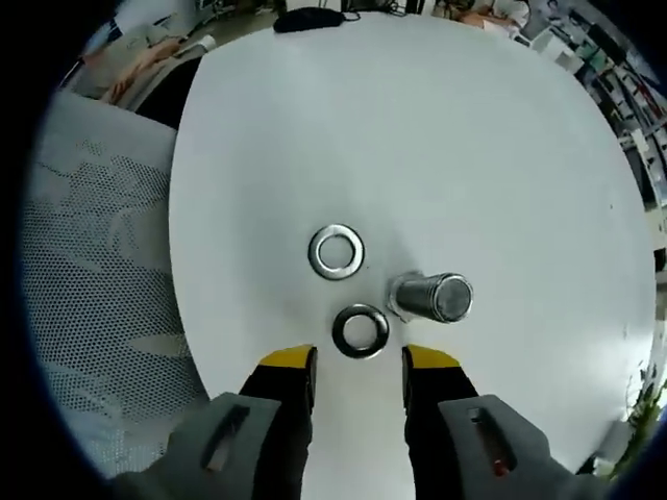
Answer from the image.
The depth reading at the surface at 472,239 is 14.9 centimetres.
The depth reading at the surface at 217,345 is 13.2 centimetres.
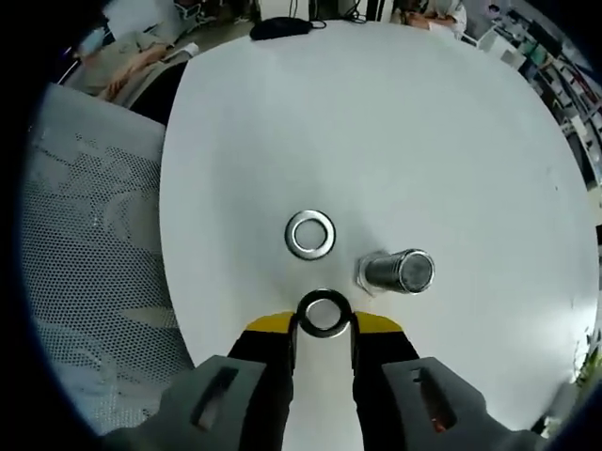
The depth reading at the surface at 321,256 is 14.3 centimetres.
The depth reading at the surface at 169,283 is 14.0 centimetres.
